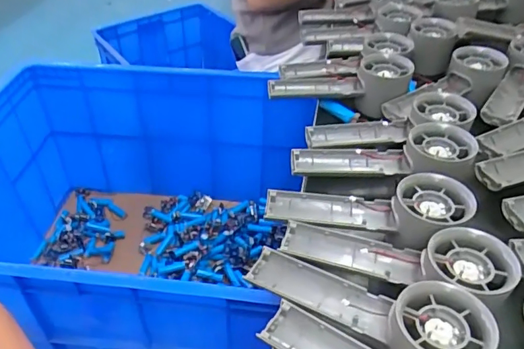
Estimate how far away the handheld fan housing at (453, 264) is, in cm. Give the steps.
Edge pixels: (289, 221), (521, 276)
Physical span ≈ 17.8 cm
Span in the image = √((521 − 289)² + (276 − 221)²) = 238 px
Focal length ≈ 460 px
Distance = focal length × physical span ÷ span in the image = 460 × 17.8 ÷ 238 = 34.4 cm
